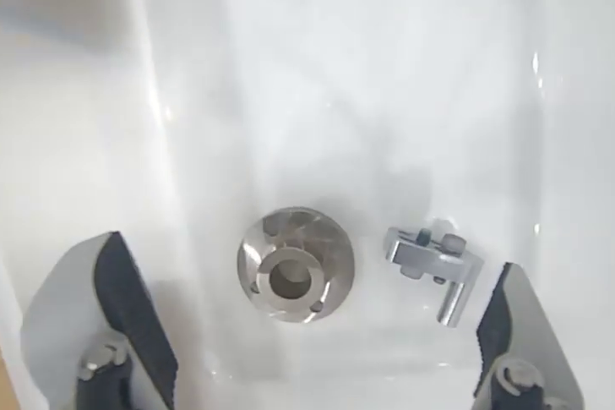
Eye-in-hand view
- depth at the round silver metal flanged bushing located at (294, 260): 17.1 cm
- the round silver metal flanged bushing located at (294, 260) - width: 5.1 cm
